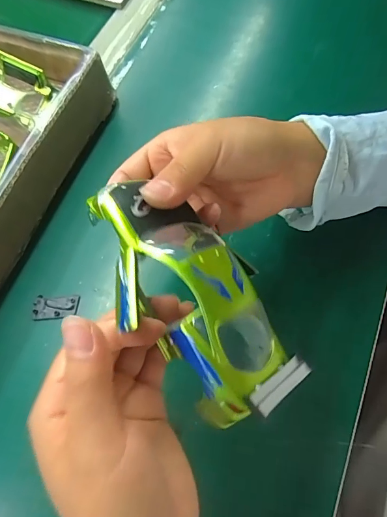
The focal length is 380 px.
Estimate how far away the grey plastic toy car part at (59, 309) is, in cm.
28.3
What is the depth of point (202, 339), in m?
0.162
